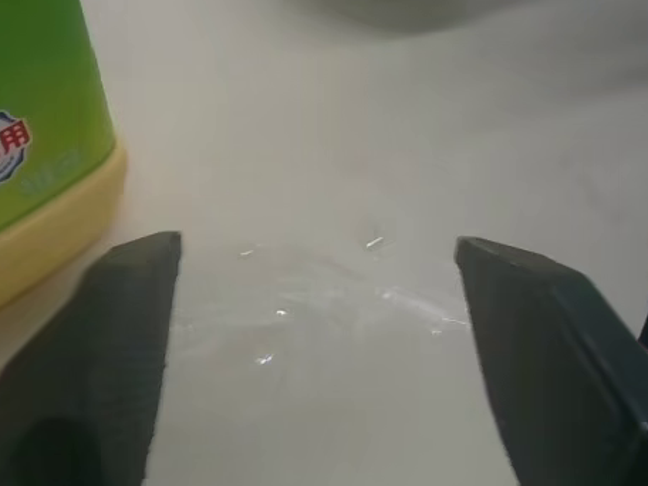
Which of the surface at column 577, row 222 and the surface at column 533, row 54 is at the greater distance from the camera? -> The surface at column 533, row 54
Let me know the depth of the surface at column 40, row 85. (in centimetres) -> Roughly 13.0 cm
Could you figure out which of the surface at column 88, row 144 and the surface at column 310, row 252 is farther away? -> The surface at column 310, row 252
From where the camera sits, does the surface at column 31, row 77 lie nearer than the surface at column 272, row 351? Reply YES or NO. -> YES
